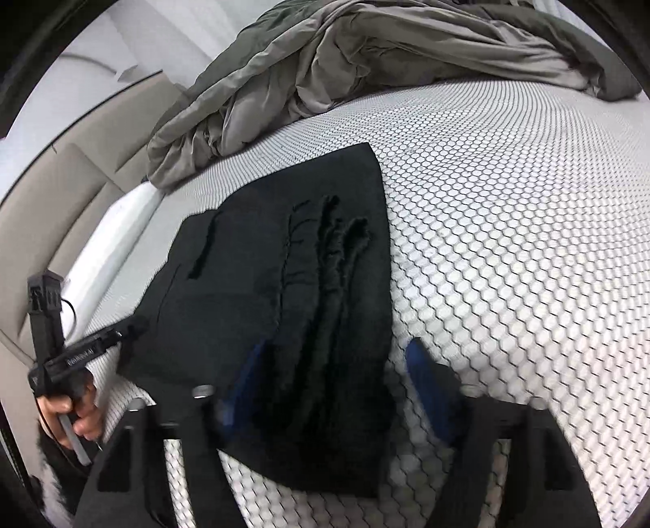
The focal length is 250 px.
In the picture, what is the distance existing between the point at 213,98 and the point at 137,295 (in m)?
0.449

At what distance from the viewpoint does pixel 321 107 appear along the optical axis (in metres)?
0.459

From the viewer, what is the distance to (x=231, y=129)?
1.539 ft

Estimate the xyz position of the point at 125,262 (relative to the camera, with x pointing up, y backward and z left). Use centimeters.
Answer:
(3.8, -53.0, 60.4)

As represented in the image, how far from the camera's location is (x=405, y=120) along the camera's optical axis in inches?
12.09

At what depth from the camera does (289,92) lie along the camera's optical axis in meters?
0.439

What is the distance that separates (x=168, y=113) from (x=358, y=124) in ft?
1.698

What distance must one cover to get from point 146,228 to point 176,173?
0.611 feet

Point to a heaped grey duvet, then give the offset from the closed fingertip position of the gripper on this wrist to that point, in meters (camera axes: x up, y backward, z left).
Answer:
(365, 68), offset (0.493, -0.274, -0.070)

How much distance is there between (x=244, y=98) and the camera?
1.382ft

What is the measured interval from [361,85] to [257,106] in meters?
0.242

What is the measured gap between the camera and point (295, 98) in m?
0.457

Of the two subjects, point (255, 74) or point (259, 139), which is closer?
point (255, 74)

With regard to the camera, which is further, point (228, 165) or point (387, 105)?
point (228, 165)

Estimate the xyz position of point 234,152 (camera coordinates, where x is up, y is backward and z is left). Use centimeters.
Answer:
(31.0, -53.2, 24.8)

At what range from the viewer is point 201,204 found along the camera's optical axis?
1.456 feet

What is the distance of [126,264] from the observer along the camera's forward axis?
1.692 ft
